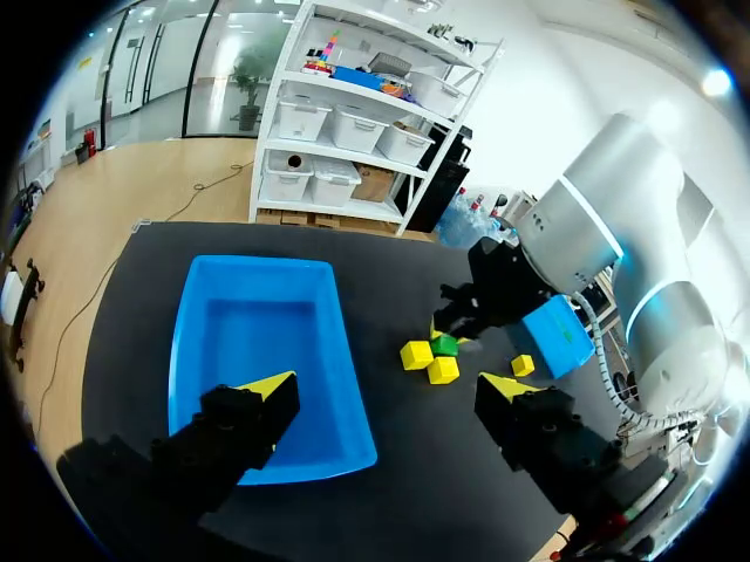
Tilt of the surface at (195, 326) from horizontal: 86°
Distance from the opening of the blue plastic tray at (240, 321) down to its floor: 7.2 cm
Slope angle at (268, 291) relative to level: 88°
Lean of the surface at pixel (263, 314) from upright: 89°
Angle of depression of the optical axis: 42°
